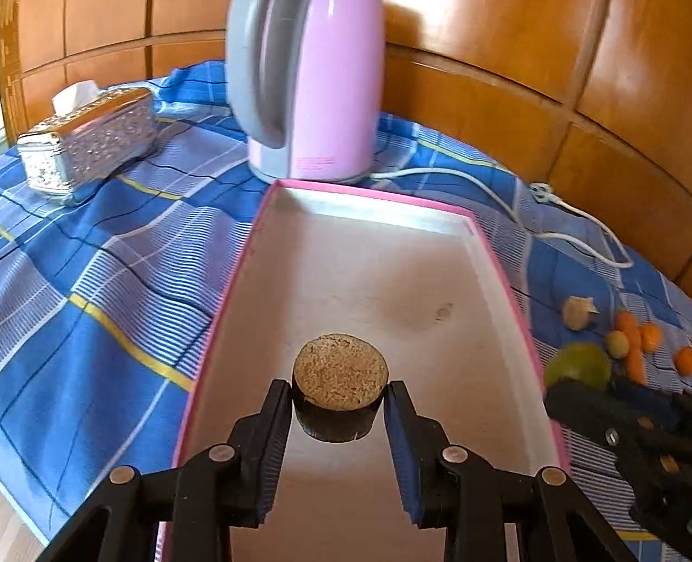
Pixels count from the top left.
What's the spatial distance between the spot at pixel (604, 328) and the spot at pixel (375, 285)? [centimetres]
~25.6 cm
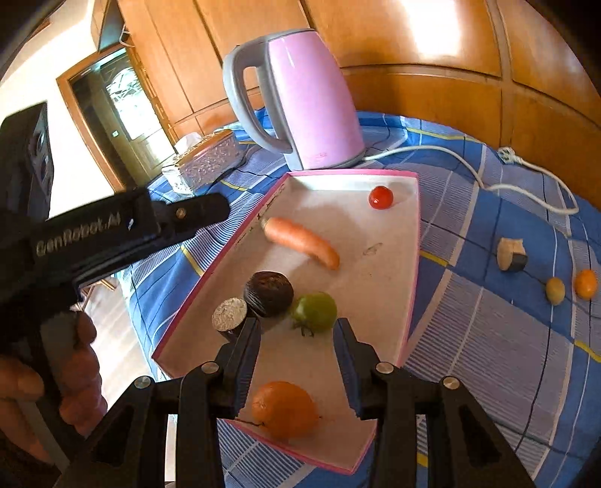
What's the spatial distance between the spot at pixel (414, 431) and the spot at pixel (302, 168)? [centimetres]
~36.4 cm
